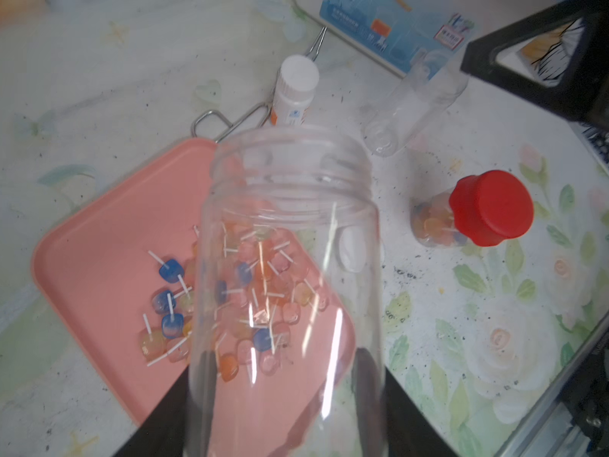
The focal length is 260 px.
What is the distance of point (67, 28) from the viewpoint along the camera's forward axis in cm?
29.7

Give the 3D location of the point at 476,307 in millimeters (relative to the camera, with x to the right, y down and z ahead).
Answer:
(222, 95, 353)

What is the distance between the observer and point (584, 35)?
0.493 feet

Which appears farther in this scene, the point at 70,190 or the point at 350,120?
the point at 350,120

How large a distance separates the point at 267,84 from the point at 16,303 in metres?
0.362

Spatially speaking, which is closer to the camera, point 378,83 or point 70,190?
point 70,190

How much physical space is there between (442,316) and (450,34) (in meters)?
0.326

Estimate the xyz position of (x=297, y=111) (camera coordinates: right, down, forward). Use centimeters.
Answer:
(-1.0, -12.7, 29.2)

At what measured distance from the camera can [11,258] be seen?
0.782 feet

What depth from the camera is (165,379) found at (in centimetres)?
24.8

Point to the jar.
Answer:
(285, 277)

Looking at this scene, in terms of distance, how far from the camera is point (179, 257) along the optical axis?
0.273m

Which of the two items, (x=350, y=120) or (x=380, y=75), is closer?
(x=350, y=120)

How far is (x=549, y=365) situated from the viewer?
0.362 meters

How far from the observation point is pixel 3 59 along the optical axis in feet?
0.890

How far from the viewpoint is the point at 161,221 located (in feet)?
0.906

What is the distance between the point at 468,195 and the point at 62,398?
43.2 centimetres

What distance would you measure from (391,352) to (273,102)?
31.5 cm
